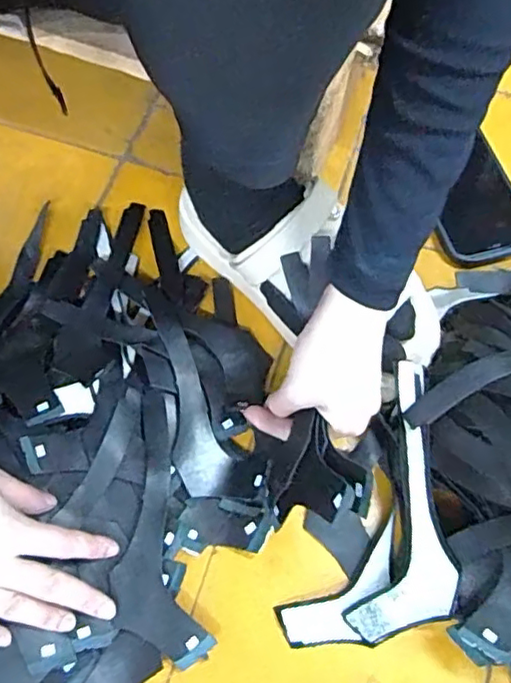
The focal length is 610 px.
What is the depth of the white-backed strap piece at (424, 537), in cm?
42.0
